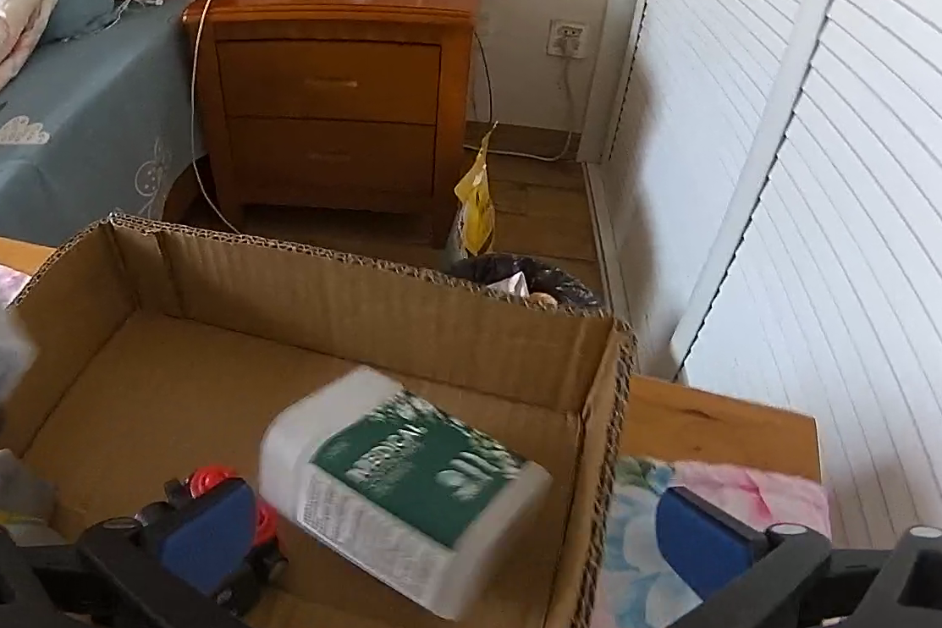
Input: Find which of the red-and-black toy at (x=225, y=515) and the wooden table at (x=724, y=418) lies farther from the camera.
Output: Looks like the wooden table.
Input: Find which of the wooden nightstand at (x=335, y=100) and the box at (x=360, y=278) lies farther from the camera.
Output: Looks like the wooden nightstand.
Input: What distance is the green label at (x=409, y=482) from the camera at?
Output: Looks like 20.4 cm.
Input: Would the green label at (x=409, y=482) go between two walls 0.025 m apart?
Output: No
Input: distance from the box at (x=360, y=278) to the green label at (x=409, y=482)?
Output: About 9.3 cm.
